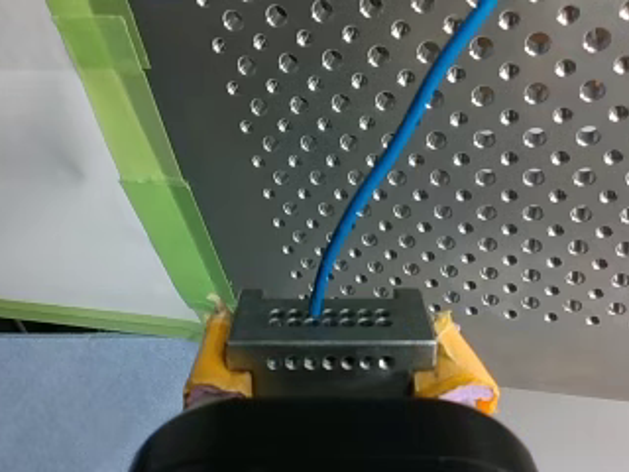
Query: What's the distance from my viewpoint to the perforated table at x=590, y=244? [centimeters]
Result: Somewhere near 28 centimeters.
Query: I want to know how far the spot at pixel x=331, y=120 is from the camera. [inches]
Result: Somewhere near 11 inches.
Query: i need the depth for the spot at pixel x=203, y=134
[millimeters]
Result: I'd say 303 millimeters.
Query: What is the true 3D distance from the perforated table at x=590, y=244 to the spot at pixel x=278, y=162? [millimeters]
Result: Roughly 156 millimeters in a straight line.
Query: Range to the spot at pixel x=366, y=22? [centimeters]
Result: Estimated at 24 centimeters.
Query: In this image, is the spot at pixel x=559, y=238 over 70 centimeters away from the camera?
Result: no
